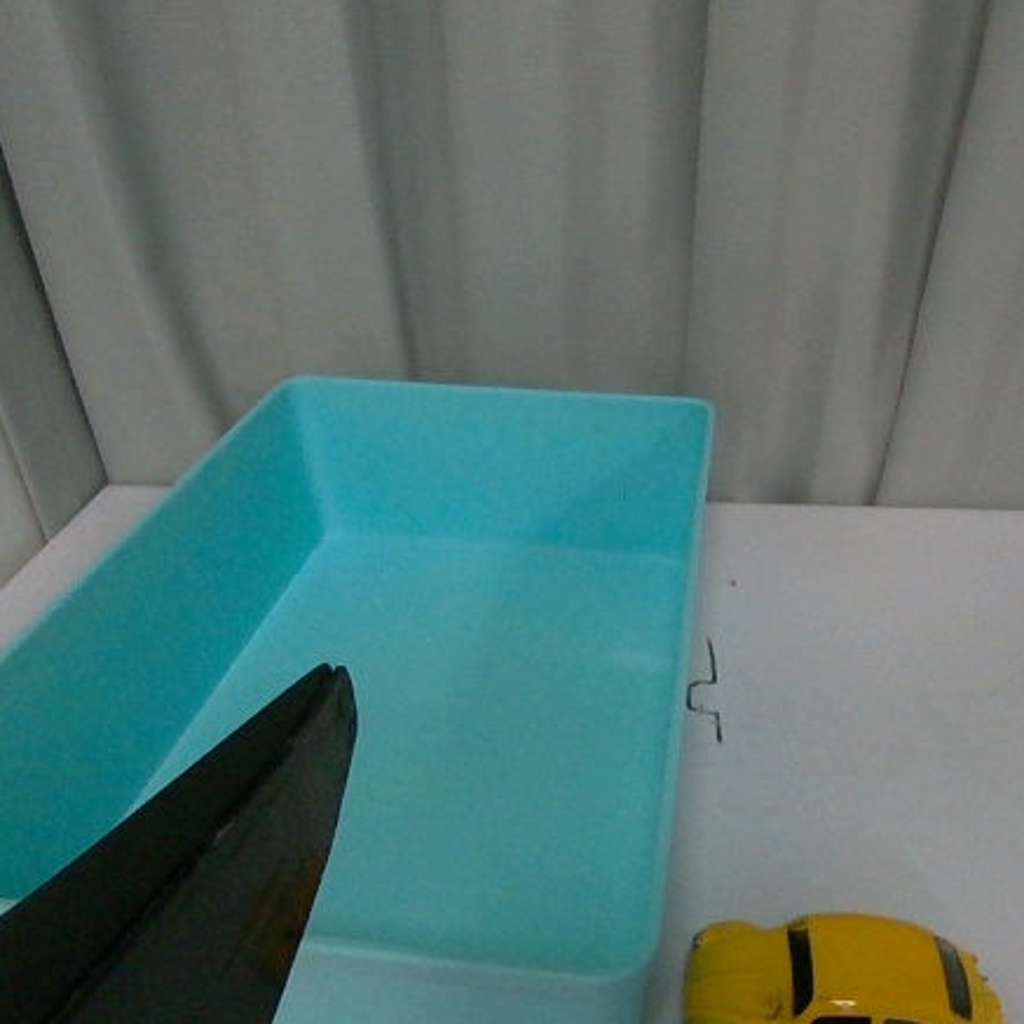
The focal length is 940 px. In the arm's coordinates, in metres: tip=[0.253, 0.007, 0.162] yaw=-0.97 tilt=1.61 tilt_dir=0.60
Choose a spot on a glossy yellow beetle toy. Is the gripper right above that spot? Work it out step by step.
Glossy yellow beetle toy: at (840, 971)
Where the gripper would land: below the picture
Error right in the picture ≈ 0.064 m
Error up in the picture ≈ 0.110 m
Picture right, in the arm's axes = (cos(yaw), sin(yaw)) = (cos(-0.97), sin(-0.97)) = (0.565, -0.825)
Picture up, in the arm's axes = (-sin(yaw), cos(yaw)) = (0.825, 0.565)
Move = error right · picture right + error up · picture up = 0.064 · (0.565, -0.825) + 0.110 · (0.825, 0.565) = (0.127, 0.009) m
New position = tip + move = (0.253, 0.007) + (0.127, 0.009) = (0.380, 0.016) m
Distance to move = √(0.127² + 0.009²) = 0.127 m
Lined up (within 0.02 m)? 0.127 ≥ 0.02, so no
